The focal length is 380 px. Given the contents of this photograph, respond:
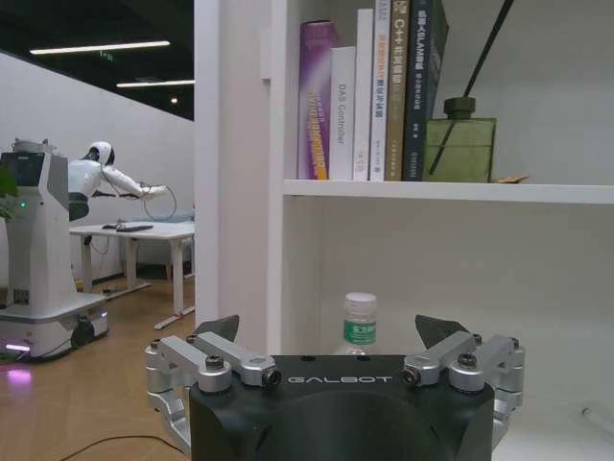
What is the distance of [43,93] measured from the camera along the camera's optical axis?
140.09 inches

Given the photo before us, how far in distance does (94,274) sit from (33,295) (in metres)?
1.80

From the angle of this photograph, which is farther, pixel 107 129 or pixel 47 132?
pixel 107 129

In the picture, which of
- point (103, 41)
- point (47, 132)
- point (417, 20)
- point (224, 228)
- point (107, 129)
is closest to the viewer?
point (417, 20)

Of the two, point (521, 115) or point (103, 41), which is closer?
point (521, 115)

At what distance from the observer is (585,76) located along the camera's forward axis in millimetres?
567

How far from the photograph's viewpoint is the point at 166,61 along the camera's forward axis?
636.1 cm

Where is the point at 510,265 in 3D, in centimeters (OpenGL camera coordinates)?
(33.5, -5.1, -61.8)

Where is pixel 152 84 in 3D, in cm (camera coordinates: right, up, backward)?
(-267.8, 258.6, -645.2)

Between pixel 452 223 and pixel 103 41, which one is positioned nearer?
pixel 452 223

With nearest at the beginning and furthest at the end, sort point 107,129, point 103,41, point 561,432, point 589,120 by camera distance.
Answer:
point 561,432
point 589,120
point 107,129
point 103,41

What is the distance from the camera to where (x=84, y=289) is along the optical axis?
10.889ft

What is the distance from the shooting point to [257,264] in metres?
0.73

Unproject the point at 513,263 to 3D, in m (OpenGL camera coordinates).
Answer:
(0.339, -0.048, -0.617)

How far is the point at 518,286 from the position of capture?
0.62m

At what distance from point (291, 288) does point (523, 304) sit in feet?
1.31

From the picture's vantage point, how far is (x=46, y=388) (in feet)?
6.57

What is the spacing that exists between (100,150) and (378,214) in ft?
9.02

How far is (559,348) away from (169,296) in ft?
11.91

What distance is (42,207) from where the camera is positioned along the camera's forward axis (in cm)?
220.9

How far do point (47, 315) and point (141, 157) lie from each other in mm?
2834

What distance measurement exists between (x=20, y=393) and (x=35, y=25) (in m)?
6.26

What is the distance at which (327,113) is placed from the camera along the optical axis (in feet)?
1.60
